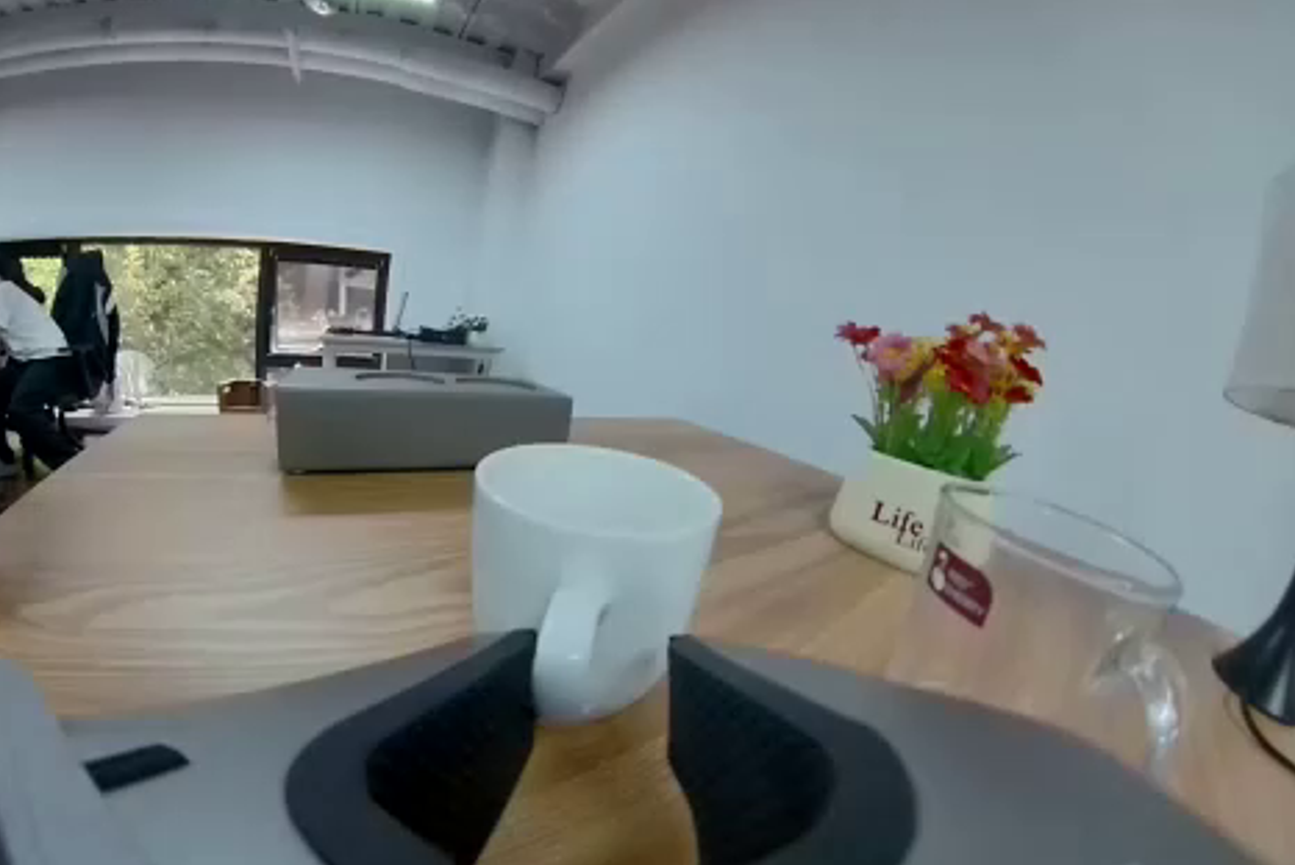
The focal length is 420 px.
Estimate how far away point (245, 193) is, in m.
2.216
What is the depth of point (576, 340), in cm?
209.0
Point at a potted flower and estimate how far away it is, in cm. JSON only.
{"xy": [943, 393], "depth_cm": 24.3}
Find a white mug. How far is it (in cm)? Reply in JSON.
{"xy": [593, 543], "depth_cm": 10.1}
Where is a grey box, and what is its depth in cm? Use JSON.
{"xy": [345, 418], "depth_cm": 28.5}
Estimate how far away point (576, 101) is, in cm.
222.1
